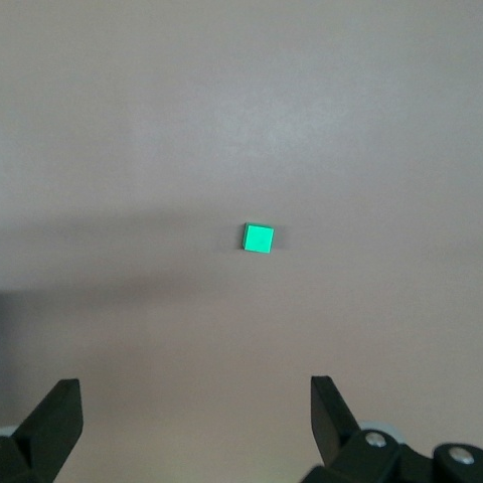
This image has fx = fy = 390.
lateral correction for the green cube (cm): right 6
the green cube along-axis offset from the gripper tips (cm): 38
